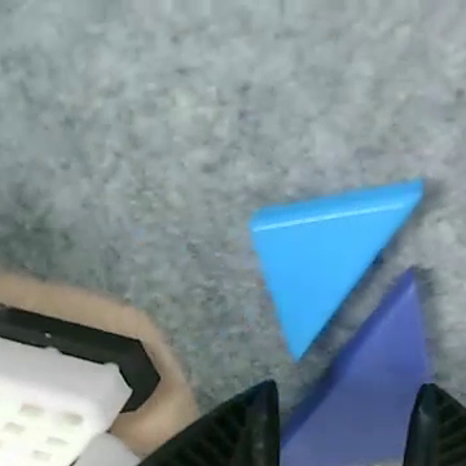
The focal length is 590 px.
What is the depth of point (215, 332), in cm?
14.3
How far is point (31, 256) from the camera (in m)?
0.14
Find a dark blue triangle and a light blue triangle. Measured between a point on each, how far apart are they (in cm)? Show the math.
Dark blue triangle: at (369, 376), depth ≈ 13.8 cm
Light blue triangle: at (324, 253), depth ≈ 11.9 cm
Offset in the image plane ≈ 3.0 cm
Depth offset = 13.8 − 11.9 = 1.9 cm
Distance = √(offset in the image plane² + depth offset²) = √(3.0² + 1.9²) = 3.6 cm
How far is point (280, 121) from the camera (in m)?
0.11
